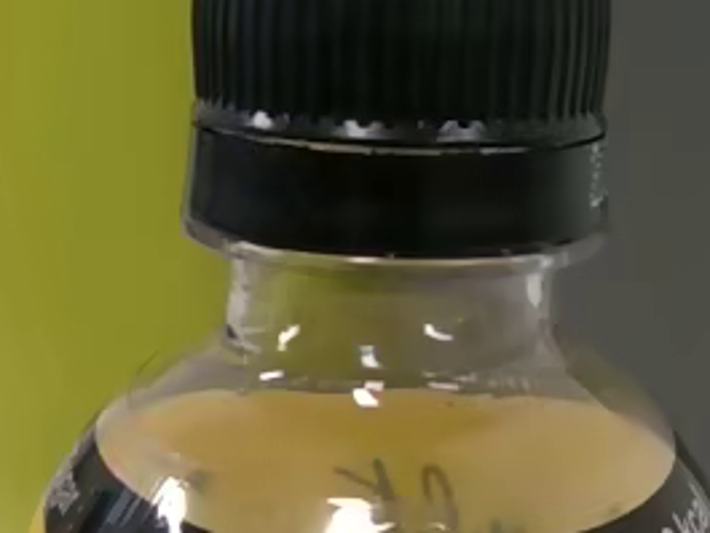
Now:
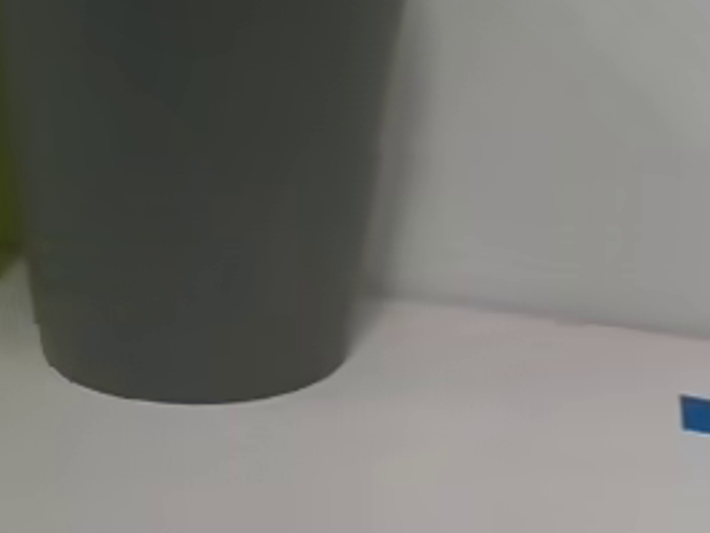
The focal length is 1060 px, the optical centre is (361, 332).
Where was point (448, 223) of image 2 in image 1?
out of view
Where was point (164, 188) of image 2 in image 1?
out of view
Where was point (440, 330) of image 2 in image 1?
out of view
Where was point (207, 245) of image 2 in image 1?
out of view
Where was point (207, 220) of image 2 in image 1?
out of view
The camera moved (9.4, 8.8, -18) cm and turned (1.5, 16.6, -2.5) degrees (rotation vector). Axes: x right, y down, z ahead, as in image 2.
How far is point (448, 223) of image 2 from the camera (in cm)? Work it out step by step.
Match in image 1: out of view, so can't triangulate
Estimated depth ≈ 60.3 cm
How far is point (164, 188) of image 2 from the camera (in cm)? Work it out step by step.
Match in image 1: out of view, so can't triangulate
Estimated depth ≈ 42.6 cm
